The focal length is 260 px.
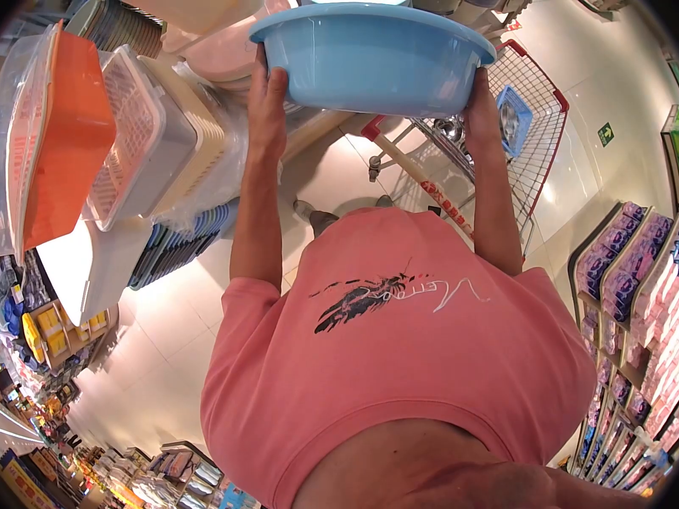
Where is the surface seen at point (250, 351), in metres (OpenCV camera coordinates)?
(-0.095, 0.104, 0.254)

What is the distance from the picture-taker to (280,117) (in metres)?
0.263

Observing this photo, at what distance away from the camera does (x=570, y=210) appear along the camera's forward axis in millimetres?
1309

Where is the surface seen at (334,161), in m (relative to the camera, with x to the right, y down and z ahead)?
(-0.028, -0.527, 1.412)

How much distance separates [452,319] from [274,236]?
26.9 centimetres

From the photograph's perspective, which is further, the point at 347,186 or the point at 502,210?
the point at 347,186

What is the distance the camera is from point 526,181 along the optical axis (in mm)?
703

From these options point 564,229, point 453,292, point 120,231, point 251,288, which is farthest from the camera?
point 564,229

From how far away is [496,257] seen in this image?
0.352 m

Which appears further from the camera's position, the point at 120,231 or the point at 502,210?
the point at 120,231

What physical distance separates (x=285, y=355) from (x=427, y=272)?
0.607 feet

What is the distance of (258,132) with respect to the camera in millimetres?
271

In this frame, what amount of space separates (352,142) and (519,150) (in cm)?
89.3

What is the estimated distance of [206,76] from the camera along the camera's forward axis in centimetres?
49.5

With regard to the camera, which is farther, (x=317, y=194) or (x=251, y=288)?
(x=317, y=194)

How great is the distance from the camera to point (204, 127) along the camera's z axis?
1.597 feet

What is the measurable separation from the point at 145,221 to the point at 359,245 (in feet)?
1.955

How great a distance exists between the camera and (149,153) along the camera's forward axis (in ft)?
1.153

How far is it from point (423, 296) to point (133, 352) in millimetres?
2918

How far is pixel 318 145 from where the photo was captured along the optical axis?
1.367 m

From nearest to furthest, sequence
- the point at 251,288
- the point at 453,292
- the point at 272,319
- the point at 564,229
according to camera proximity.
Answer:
1. the point at 453,292
2. the point at 272,319
3. the point at 251,288
4. the point at 564,229

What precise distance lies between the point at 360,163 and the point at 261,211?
1.182 m

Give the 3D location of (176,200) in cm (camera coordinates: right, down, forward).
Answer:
(-47.6, -16.0, 64.2)
